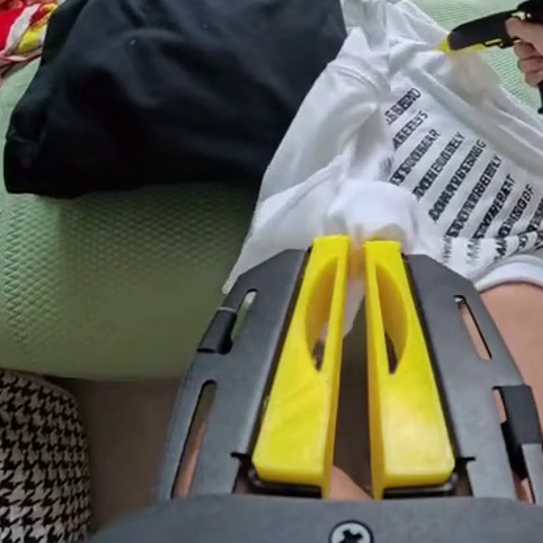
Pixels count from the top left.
**Question:** Give the 3D distance separating the spot at (138, 38) and the spot at (101, 146). [inches] Number only.
**Answer:** 3.9

**Question:** Q: distance between the spot at (105, 221) and the spot at (49, 301), in inches? Number only.
**Answer:** 3.9

**Question:** Depth estimate for the spot at (188, 328), please. [inches] Number only.
**Answer:** 14.7

**Question:** Does the spot at (87, 101) lie farther from the camera than the spot at (37, 357)?
**Answer:** No.

**Question:** Need the farther of the spot at (105, 221) and the spot at (138, 38) from the camera.
**Answer:** spot at (105, 221)

**Question:** What distance separates the spot at (101, 146) from the camera, in inches? Number only.
**Answer:** 10.2

